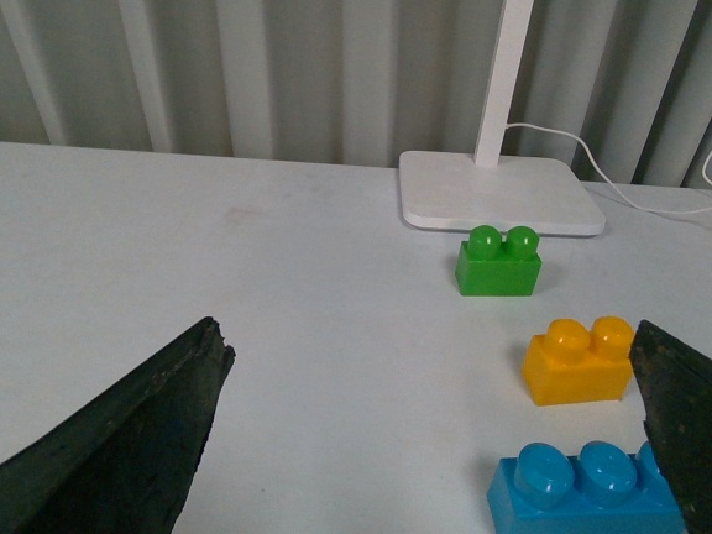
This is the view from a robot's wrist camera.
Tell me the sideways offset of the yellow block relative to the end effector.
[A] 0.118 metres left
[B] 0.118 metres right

B

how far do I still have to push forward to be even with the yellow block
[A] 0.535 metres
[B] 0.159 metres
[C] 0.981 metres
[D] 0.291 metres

B

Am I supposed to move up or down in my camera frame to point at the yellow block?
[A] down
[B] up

A

